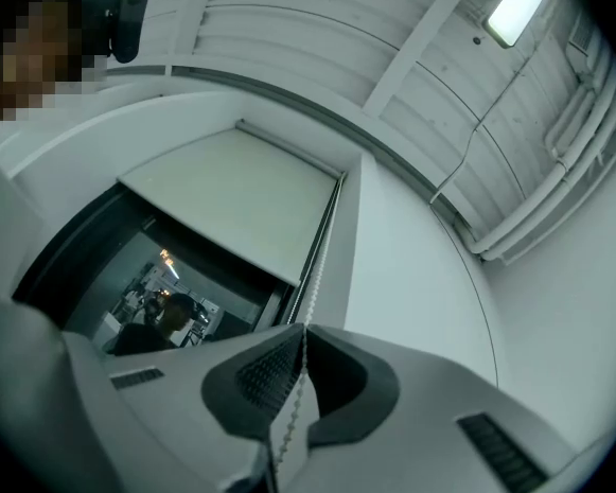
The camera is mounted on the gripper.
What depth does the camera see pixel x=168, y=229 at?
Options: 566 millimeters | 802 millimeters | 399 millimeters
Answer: 399 millimeters
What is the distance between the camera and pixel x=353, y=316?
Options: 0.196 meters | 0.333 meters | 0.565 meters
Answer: 0.196 meters
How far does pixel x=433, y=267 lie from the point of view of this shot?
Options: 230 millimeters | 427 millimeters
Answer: 427 millimeters
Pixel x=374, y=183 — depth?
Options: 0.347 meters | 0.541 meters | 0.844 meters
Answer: 0.541 meters
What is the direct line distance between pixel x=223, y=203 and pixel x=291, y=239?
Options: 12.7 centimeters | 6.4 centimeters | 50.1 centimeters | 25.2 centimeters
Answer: 25.2 centimeters
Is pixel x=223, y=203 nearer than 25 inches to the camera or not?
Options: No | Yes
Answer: Yes
